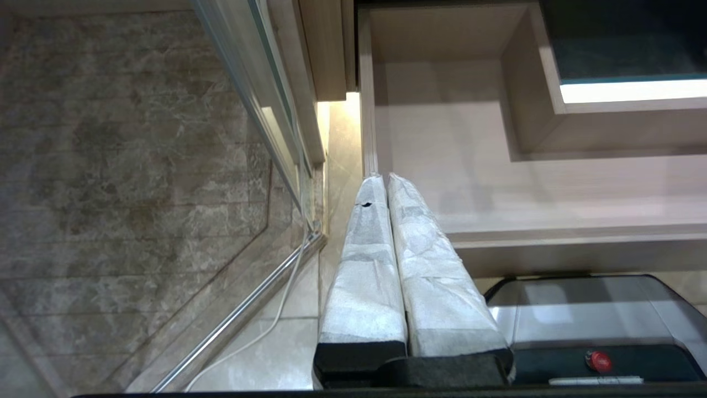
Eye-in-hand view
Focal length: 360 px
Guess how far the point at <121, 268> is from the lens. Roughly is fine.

approx. 0.49 m

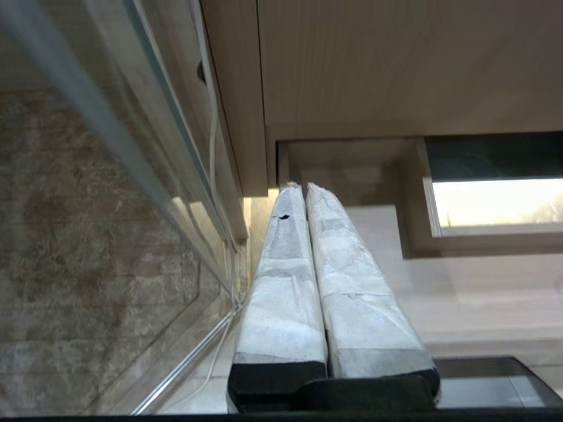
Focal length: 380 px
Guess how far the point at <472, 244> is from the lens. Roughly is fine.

approx. 0.49 m

